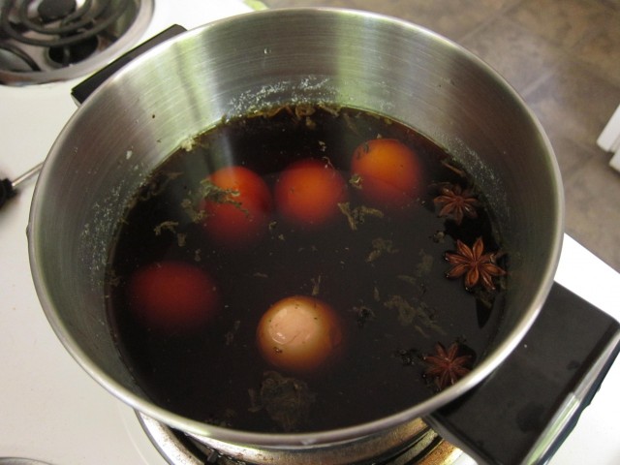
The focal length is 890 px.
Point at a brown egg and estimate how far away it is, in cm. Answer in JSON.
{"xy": [298, 333], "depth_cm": 45.9}
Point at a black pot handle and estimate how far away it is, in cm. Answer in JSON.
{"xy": [121, 62], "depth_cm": 49.1}
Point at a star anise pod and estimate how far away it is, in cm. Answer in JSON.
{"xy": [474, 264], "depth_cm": 47.9}
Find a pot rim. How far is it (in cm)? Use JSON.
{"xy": [298, 437], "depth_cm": 35.7}
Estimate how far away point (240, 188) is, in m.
0.527
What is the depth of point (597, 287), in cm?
47.5
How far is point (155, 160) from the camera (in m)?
0.533
